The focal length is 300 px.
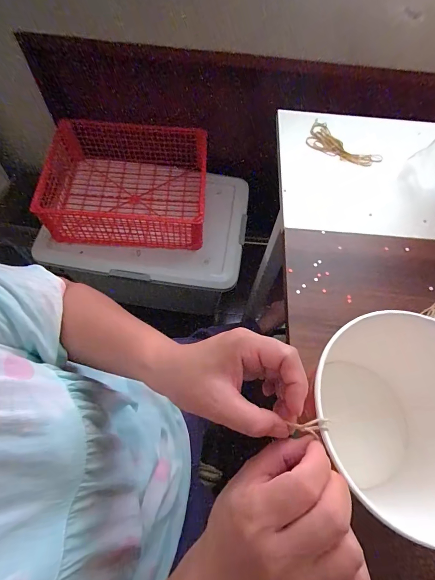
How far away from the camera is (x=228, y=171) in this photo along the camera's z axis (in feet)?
3.44

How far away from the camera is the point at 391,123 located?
1.986 feet

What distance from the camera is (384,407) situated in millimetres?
337

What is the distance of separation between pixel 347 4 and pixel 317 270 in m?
0.78

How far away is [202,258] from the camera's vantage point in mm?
915

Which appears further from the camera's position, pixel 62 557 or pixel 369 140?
pixel 369 140

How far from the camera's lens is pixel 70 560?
235 millimetres

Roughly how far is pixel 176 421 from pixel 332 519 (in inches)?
14.32

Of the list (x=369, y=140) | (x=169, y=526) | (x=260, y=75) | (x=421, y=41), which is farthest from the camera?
(x=421, y=41)

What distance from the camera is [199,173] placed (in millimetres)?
1039

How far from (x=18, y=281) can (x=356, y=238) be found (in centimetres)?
44.2

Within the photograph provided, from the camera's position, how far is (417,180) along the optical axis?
0.52 meters

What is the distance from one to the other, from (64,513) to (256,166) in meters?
1.00

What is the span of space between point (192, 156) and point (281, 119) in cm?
49.2

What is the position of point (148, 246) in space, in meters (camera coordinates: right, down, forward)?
(-0.209, -0.132, 0.920)

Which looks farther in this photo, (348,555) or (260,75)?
(260,75)

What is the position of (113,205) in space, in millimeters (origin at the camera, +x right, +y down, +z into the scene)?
(-336, -273, 984)

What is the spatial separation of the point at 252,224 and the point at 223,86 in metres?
0.38

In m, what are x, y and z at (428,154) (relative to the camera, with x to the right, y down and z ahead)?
(0.350, -0.225, 0.505)

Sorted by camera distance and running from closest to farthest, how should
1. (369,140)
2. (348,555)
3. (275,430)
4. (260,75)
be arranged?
(348,555) → (275,430) → (369,140) → (260,75)

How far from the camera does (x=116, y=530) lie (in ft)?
0.98

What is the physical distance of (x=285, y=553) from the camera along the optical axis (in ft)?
0.56
